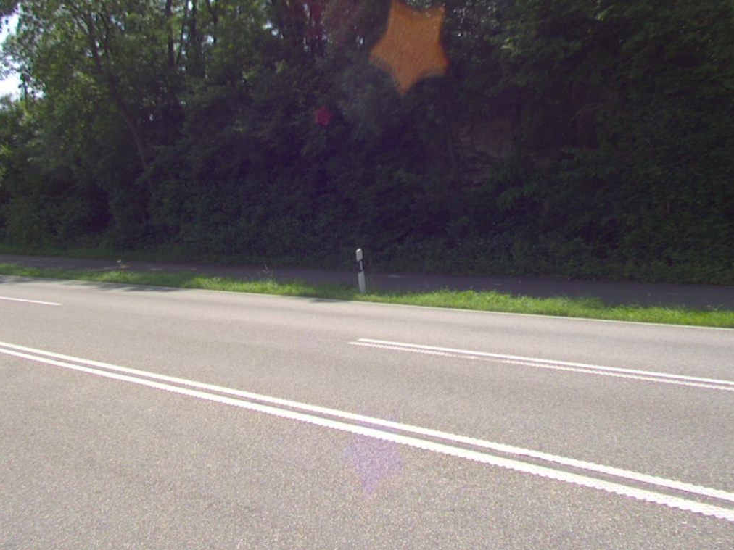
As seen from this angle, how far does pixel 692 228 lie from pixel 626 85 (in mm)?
3959

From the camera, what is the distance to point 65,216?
125 ft

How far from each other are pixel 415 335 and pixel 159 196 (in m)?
24.7

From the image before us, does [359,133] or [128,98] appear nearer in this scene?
[359,133]

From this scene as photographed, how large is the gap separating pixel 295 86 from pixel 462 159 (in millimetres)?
6742

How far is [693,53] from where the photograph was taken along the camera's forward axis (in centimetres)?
1696

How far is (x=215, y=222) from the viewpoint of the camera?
29.6 m

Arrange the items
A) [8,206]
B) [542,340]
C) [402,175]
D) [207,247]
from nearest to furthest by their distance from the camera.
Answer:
[542,340] → [402,175] → [207,247] → [8,206]

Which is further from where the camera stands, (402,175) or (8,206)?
(8,206)

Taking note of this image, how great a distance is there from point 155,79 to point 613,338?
94.7 feet

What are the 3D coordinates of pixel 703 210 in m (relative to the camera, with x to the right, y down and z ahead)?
(8.11, -1.55, 18.23)

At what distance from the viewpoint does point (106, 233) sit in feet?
113

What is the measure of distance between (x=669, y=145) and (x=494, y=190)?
6.19 meters

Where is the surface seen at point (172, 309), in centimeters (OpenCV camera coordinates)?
(-370, 63, 1354)

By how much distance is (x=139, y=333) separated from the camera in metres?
10.2

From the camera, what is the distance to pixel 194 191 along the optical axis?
30.6m

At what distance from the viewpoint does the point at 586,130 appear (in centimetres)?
2280

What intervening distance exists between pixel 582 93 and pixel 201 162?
15.0 m

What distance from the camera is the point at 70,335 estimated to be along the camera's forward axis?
407 inches

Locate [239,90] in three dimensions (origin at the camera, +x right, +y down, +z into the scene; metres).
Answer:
(-4.97, -6.94, 27.41)

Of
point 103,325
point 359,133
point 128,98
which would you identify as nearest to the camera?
point 103,325

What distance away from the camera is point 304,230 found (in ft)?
85.7

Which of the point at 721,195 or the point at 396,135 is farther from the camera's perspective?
the point at 396,135
